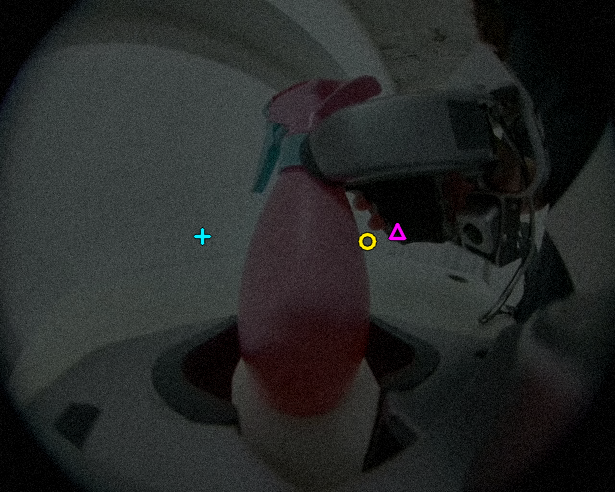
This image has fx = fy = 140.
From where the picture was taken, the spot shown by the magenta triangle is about 10.8 cm away.
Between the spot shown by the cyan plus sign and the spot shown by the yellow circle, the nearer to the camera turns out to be the spot shown by the cyan plus sign.
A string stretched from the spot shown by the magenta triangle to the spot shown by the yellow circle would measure 119.8 cm.
